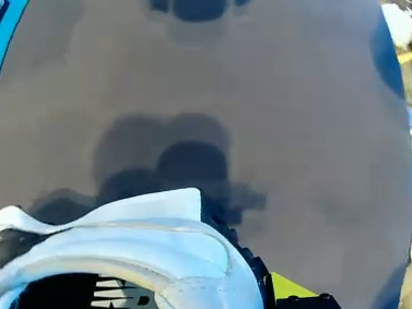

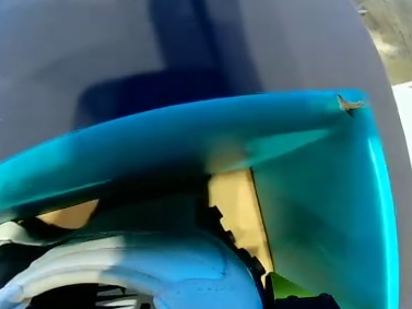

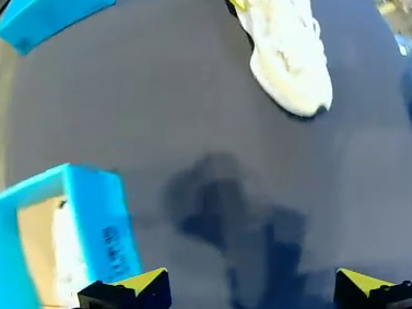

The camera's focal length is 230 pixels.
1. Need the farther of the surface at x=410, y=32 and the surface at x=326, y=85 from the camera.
The surface at x=410, y=32.
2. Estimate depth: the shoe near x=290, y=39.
29.0 cm.
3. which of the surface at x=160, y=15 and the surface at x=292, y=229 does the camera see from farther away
The surface at x=160, y=15.
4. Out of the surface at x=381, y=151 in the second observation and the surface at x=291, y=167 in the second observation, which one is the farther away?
The surface at x=291, y=167 in the second observation.
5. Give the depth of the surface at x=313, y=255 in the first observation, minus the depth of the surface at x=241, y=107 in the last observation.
-13.5 cm.
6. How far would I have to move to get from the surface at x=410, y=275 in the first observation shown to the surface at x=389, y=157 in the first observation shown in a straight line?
162.3 cm.
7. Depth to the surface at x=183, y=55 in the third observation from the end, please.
24.5 cm.
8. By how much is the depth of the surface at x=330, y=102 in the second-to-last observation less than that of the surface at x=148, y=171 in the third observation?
29.9 cm.
